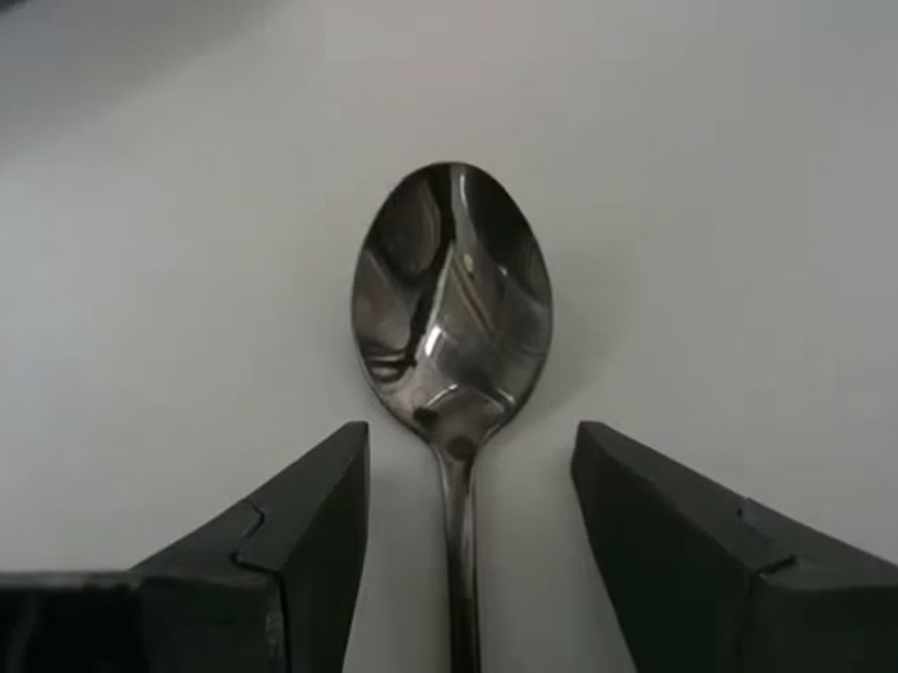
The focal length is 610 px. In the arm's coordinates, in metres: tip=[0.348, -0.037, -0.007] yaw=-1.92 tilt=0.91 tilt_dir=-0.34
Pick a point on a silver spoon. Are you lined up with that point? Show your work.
Silver spoon: pixel (449, 281)
Spot straight below the gripper: (476, 447)
Gap right in the picture ≈ -0.004 m
Gap up in the picture ≈ 0.025 m
Picture right, in the arm's axes = (cos(yaw), sin(yaw)) = (cos(-1.92), sin(-1.92)) = (-0.342, -0.940)
Picture up, in the arm's axes = (-sin(yaw), cos(yaw)) = (0.940, -0.342)
Move = gap right × picture right + gap up × picture up = -0.004 × (-0.342, -0.940) + 0.025 × (0.940, -0.342) = (0.025, -0.005) m
New position = tip + move = (0.348, -0.037) + (0.025, -0.005) = (0.373, -0.042) m
Distance to move = √(0.025² + (-0.005)²) = 0.025 m
Lined up (within 0.02 m)? 0.025 ≥ 0.02, so no
